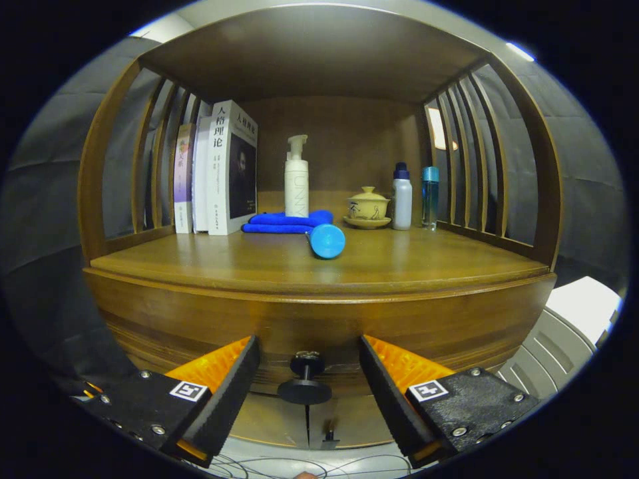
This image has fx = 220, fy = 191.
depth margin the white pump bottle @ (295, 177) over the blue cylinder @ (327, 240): 0.167 metres
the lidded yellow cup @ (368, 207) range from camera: 0.355 metres
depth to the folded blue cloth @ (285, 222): 0.337 metres
